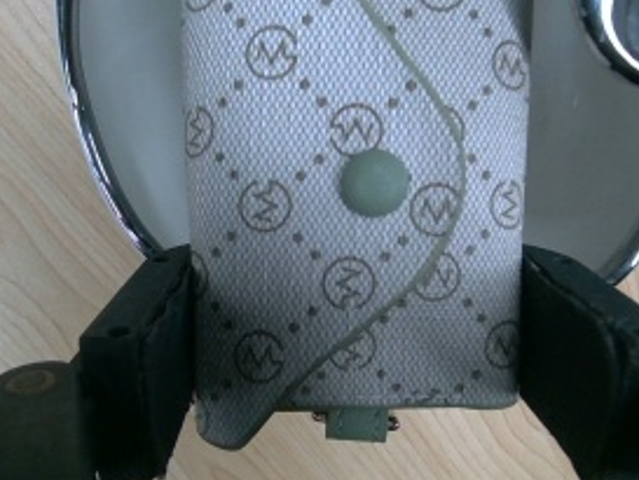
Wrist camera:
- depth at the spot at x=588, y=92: 0.115 metres.
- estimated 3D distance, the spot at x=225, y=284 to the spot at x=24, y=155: 0.118 metres.
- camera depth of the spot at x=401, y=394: 0.084 metres.
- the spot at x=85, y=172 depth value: 0.169 metres.
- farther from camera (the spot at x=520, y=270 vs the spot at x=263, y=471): The spot at x=263, y=471.
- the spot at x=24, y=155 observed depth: 0.162 metres.
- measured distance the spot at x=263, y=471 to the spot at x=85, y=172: 0.142 metres.
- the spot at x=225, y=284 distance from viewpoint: 0.083 metres.
